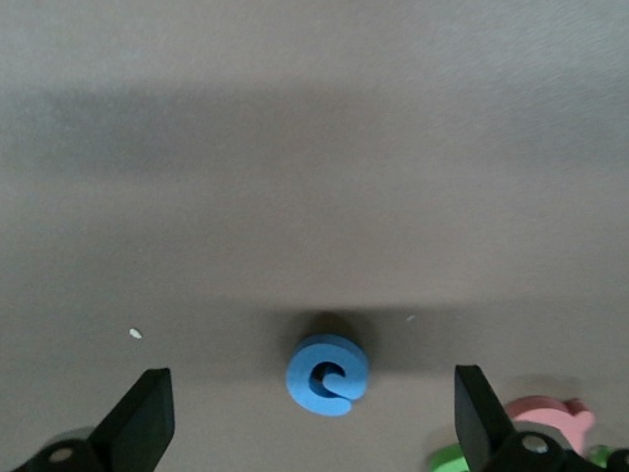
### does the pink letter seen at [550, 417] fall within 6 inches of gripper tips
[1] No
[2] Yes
[2] Yes

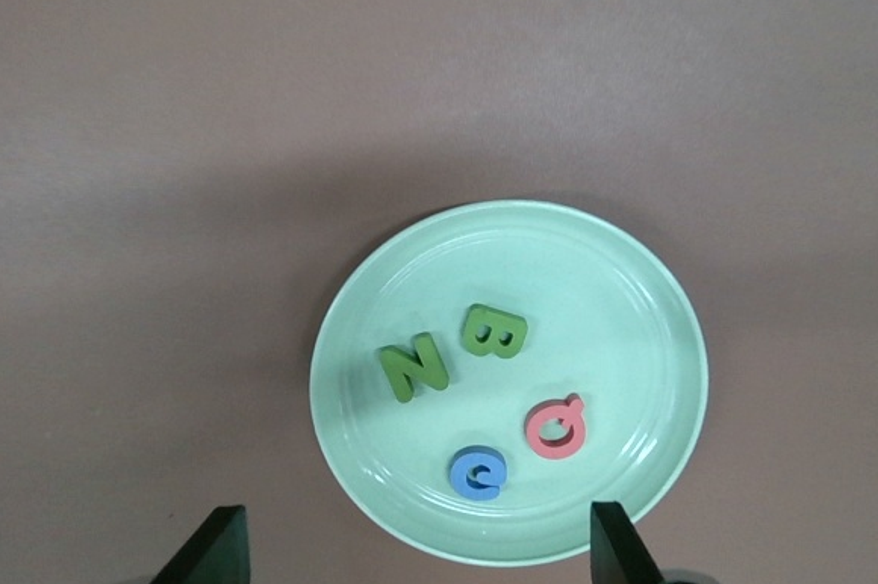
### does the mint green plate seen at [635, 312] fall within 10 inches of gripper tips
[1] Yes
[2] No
[1] Yes

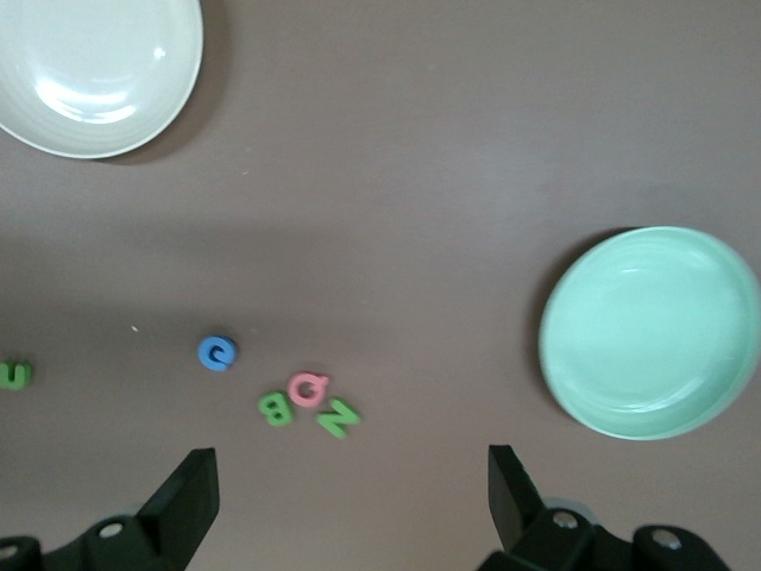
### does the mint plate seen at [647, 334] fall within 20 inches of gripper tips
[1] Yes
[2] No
[1] Yes

